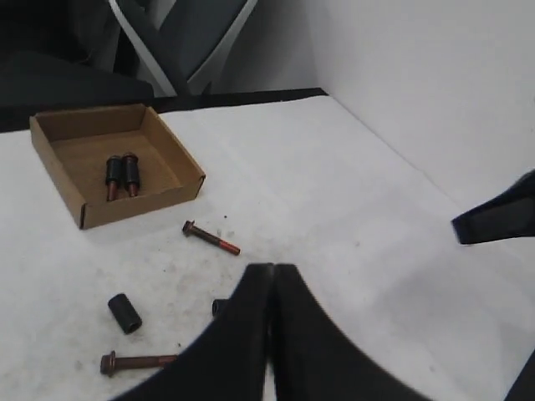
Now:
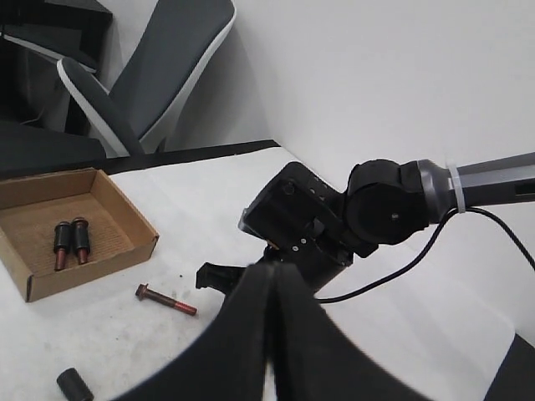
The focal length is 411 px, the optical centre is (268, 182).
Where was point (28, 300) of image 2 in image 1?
[81, 227]
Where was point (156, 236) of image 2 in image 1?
[203, 176]
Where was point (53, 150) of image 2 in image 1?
[103, 90]
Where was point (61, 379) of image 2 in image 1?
[112, 303]
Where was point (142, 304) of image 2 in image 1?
[188, 240]
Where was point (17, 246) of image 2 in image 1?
[71, 176]
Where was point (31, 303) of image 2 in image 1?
[85, 230]
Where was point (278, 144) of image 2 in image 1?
[326, 93]
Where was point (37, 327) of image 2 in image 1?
[90, 252]
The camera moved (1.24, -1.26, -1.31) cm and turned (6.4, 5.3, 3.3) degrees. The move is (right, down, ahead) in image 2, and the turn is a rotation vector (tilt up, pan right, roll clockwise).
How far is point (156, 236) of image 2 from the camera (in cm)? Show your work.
In image 1: (203, 176)
Lens distortion: small
With the camera's turn undone = (203, 176) rotated by (-6.4, -5.3, -3.3) degrees = (164, 227)
Disparity in y = 227 - 236 = -9 px, too small to triangulate
Depth by eye: about 52.6 cm
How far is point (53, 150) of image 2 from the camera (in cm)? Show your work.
In image 1: (103, 90)
Lens distortion: small
With the camera's turn undone = (103, 90) rotated by (-6.4, -5.3, -3.3) degrees = (57, 145)
Disparity in y = 145 - 150 = -5 px, too small to triangulate
Depth by eye: about 114.7 cm
